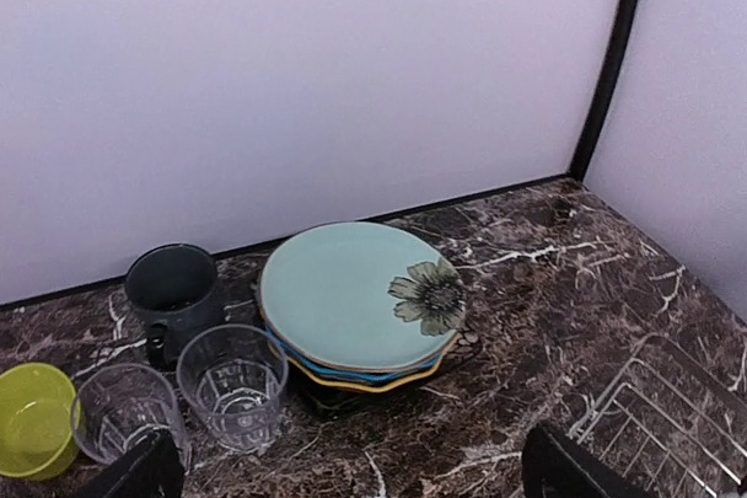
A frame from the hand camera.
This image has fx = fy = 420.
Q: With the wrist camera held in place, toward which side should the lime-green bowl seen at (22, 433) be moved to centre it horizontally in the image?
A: right
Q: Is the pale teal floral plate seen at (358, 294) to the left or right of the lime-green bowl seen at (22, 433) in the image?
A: right
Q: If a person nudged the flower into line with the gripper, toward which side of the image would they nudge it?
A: left
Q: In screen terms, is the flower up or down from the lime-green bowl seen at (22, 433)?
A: up
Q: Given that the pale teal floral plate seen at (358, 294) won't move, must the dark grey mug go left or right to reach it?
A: right
